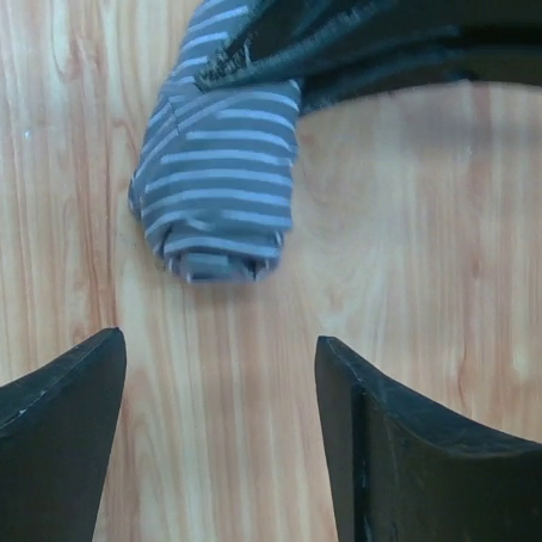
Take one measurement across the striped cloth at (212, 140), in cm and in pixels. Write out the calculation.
Real size ≈ 5.1 cm
Opposite edges: (145, 136), (296, 146)
Size in pixels = √((296 − 145)² + (146 − 136)²) = 151 px
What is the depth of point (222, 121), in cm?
15.9
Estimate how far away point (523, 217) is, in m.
0.286
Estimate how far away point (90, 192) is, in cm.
19.9
